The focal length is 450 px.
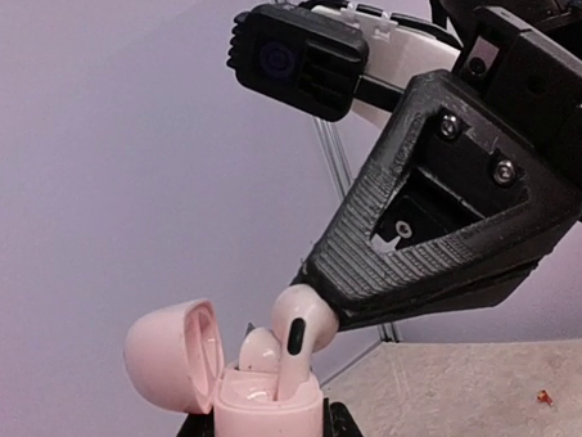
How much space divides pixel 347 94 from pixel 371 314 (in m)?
0.093

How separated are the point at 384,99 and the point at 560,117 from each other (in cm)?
6.9

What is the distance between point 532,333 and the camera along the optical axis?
779 millimetres

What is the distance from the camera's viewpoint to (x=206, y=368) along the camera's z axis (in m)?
0.087

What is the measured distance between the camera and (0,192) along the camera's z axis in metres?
0.567

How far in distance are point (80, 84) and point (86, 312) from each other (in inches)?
14.58

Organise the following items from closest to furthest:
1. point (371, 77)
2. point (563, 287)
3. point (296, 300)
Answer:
point (296, 300), point (371, 77), point (563, 287)

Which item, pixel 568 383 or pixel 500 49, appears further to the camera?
pixel 568 383

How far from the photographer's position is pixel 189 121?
0.798 m

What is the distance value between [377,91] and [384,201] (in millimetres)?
70

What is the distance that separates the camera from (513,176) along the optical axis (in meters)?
0.117

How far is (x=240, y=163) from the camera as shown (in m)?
0.856

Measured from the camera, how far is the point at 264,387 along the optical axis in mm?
81

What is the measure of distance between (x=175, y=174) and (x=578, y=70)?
71.4 centimetres

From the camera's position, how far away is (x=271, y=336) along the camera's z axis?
10.0 cm

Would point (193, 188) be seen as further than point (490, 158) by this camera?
Yes

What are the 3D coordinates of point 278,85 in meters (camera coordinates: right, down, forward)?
(-0.005, -0.052, 0.172)

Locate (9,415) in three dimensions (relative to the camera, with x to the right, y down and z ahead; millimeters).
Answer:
(-395, 288, 519)

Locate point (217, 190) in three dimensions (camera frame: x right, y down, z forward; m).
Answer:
(-0.132, -0.050, 0.813)

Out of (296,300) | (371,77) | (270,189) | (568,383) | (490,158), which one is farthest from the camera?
(270,189)

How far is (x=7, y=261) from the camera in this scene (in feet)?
1.840

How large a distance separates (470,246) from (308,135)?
90.4cm

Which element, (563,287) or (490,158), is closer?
(490,158)
